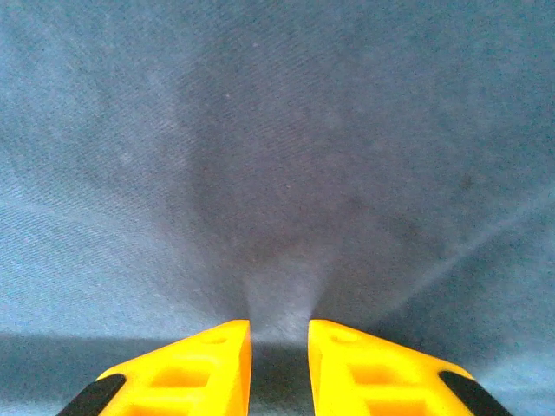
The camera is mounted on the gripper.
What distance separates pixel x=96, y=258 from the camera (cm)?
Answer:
about 9.4 cm
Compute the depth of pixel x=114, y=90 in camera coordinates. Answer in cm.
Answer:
about 7.0 cm
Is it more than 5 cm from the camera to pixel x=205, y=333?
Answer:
yes
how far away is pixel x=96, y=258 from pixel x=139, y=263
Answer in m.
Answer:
about 0.013 m
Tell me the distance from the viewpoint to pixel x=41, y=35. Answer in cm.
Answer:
about 6.6 cm
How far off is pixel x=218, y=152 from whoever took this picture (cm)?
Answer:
about 7.3 cm
